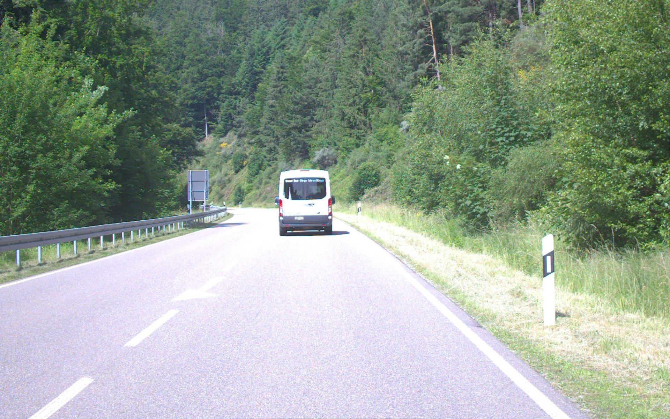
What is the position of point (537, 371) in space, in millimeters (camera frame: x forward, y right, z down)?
(10513, 1802, 1448)

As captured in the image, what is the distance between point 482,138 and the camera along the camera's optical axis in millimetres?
36253

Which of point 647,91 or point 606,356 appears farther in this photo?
point 647,91

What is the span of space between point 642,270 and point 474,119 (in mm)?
21353

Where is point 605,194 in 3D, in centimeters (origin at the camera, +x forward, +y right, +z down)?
(2162, 493, -20)

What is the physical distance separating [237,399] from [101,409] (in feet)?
3.36

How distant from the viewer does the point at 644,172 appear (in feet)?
64.8

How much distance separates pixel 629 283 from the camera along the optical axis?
1617cm

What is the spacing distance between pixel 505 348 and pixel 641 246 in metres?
9.41

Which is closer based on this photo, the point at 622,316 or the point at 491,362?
the point at 491,362

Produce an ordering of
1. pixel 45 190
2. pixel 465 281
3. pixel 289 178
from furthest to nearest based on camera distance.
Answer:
pixel 289 178, pixel 45 190, pixel 465 281

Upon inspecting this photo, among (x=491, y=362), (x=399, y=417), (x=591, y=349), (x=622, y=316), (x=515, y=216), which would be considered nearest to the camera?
(x=399, y=417)

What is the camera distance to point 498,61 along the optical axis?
3866cm

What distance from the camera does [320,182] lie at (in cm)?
4384

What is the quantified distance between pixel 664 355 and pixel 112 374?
5.11 metres

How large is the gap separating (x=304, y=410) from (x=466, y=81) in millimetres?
32222

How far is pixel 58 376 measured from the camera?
1004 cm

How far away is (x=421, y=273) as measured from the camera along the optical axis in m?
22.6

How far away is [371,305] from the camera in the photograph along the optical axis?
1648cm

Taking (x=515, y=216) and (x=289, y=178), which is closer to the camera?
(x=515, y=216)

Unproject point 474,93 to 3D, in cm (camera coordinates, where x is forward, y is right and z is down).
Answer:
(3859, 457, -359)

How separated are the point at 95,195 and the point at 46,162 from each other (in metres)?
5.60

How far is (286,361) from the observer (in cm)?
1101
